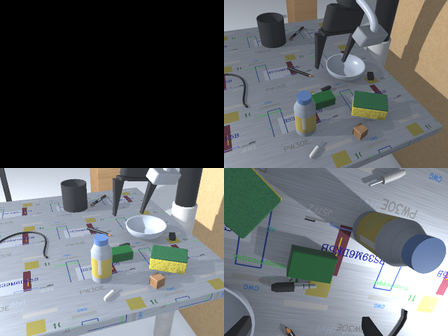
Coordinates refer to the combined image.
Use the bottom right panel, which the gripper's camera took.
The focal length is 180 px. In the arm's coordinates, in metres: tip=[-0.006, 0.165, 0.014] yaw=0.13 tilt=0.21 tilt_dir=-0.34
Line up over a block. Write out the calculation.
Block: at (311, 264)
Spot straight below the gripper: (298, 266)
Gap right in the picture ≈ 0.015 m
Gap up in the picture ≈ 0.002 m
Picture right, in the arm's axes = (cos(yaw), sin(yaw)) = (cos(0.13), sin(0.13)) = (0.992, 0.130)
Picture up, in the arm's axes = (-sin(yaw), cos(yaw)) = (-0.130, 0.992)
Move = gap right × picture right + gap up × picture up = 0.015 × (0.992, 0.130) + 0.002 × (-0.130, 0.992) = (0.015, 0.004) m
Goal = tip + move = (-0.006, 0.165) + (0.015, 0.004) = (0.009, 0.169) m
Length of the move = √(0.015² + 0.004²) = 0.016 m
Lined up already (within 0.02 m)? 0.016 < 0.02, so yes
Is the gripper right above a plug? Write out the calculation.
Plug: at (289, 286)
Spot straight below the gripper: (298, 266)
Gap right in the picture ≈ -0.011 m
Gap up in the picture ≈ -0.034 m
Picture right, in the arm's axes = (cos(yaw), sin(yaw)) = (cos(0.13), sin(0.13)) = (0.992, 0.130)
Picture up, in the arm's axes = (-sin(yaw), cos(yaw)) = (-0.130, 0.992)
Move = gap right × picture right + gap up × picture up = -0.011 × (0.992, 0.130) + (-0.034) × (-0.130, 0.992) = (-0.006, -0.035) m
Goal = tip + move = (-0.006, 0.165) + (-0.006, -0.035) = (-0.012, 0.130) m
Length of the move = √((-0.006)² + (-0.035)²) = 0.036 m
Lined up (within 0.02 m)? 0.036 ≥ 0.02, so no
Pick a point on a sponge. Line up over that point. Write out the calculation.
Sponge: at (229, 194)
Spot straight below the gripper: (298, 266)
Gap right in the picture ≈ -0.060 m
Gap up in the picture ≈ 0.081 m
Picture right, in the arm's axes = (cos(yaw), sin(yaw)) = (cos(0.13), sin(0.13)) = (0.992, 0.130)
Picture up, in the arm's axes = (-sin(yaw), cos(yaw)) = (-0.130, 0.992)
Move = gap right × picture right + gap up × picture up = -0.060 × (0.992, 0.130) + 0.081 × (-0.130, 0.992) = (-0.070, 0.073) m
Goal = tip + move = (-0.006, 0.165) + (-0.070, 0.073) = (-0.076, 0.238) m
Length of the move = √((-0.070)² + 0.073²) = 0.101 m
Lined up already (within 0.02 m)? 0.101 ≥ 0.02, so no
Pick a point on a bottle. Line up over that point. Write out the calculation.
Bottle: at (398, 241)
Spot straight below the gripper: (298, 266)
Gap right in the picture ≈ 0.084 m
Gap up in the picture ≈ 0.046 m
Picture right, in the arm's axes = (cos(yaw), sin(yaw)) = (cos(0.13), sin(0.13)) = (0.992, 0.130)
Picture up, in the arm's axes = (-sin(yaw), cos(yaw)) = (-0.130, 0.992)
Move = gap right × picture right + gap up × picture up = 0.084 × (0.992, 0.130) + 0.046 × (-0.130, 0.992) = (0.077, 0.057) m
Goal = tip + move = (-0.006, 0.165) + (0.077, 0.057) = (0.071, 0.222) m
Length of the move = √(0.077² + 0.057²) = 0.096 m
Lined up already (within 0.02 m)? 0.096 ≥ 0.02, so no
